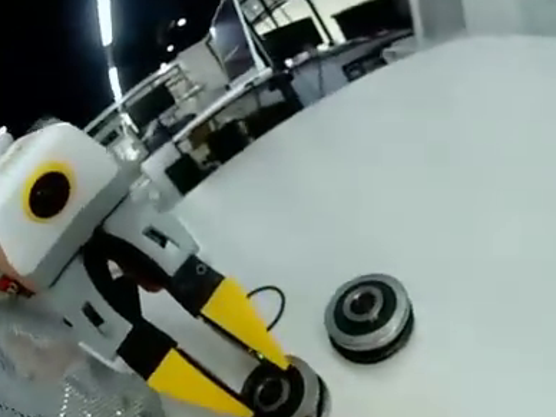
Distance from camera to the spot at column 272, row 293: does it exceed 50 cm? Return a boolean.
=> false
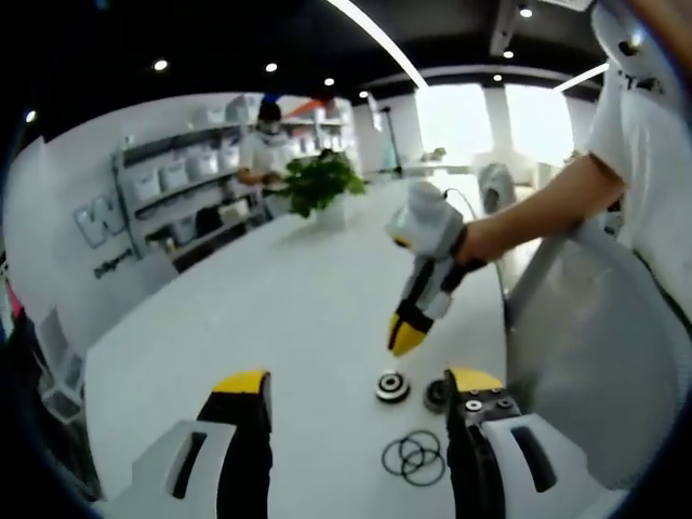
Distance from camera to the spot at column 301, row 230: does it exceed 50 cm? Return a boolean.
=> true
